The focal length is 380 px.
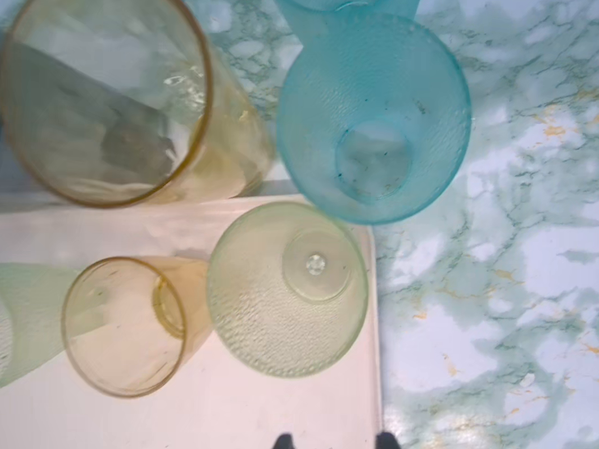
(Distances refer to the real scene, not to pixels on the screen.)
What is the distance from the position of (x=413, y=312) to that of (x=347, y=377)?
0.06 m

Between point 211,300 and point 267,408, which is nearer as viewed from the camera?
point 211,300

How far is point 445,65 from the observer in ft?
0.51

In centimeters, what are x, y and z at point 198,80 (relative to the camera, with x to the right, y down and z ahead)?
(-3.9, -5.4, 15.8)

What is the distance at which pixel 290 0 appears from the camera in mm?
164

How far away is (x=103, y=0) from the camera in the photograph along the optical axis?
15.4cm

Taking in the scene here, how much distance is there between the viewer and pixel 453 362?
25.6 centimetres

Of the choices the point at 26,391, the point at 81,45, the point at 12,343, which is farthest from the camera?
the point at 26,391

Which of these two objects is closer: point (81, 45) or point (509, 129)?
point (81, 45)

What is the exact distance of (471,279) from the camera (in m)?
0.25

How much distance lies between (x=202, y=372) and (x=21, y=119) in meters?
0.20

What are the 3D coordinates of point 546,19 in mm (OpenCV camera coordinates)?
(163, -126, 241)

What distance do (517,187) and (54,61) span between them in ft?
0.86

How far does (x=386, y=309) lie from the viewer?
265 millimetres

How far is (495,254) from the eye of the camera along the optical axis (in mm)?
250

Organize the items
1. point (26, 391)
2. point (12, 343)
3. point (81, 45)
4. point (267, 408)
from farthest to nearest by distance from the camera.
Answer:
point (26, 391), point (267, 408), point (12, 343), point (81, 45)

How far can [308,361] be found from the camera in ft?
0.58

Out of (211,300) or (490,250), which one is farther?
(490,250)

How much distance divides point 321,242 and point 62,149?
115mm

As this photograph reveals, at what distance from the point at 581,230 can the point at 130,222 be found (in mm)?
320

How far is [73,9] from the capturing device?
15.7 centimetres

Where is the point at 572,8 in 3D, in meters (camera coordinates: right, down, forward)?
(0.178, -0.132, 0.238)
